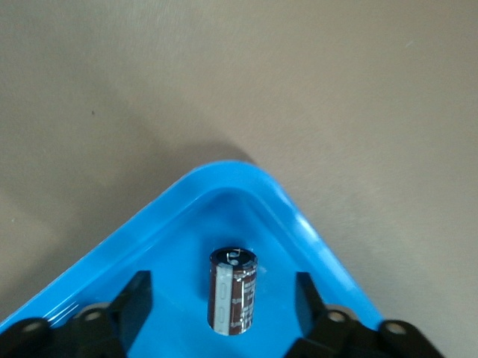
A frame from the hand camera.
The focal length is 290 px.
**I'm wondering whether the capacitor is less wide than 5.4 centimeters. Reply YES or NO.**
YES

**What is the depth value of the tray? Roughly is fine.**
Close to 15 centimeters.

**From end to end, how long is the capacitor? Roughly is fine.**
I make the capacitor about 5 centimeters.

**How far are the tray seen at column 246, row 179 and the capacitor seen at column 232, row 291 from each other? Roughly is fine.**
7 centimeters or so.

